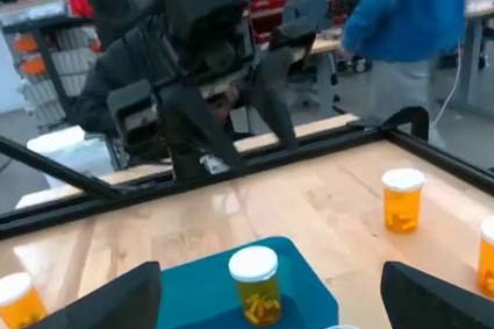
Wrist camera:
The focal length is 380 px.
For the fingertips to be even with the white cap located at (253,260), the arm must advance 0.209 metres.
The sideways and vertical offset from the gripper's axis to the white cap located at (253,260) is 0.007 metres to the right and 0.107 metres down.
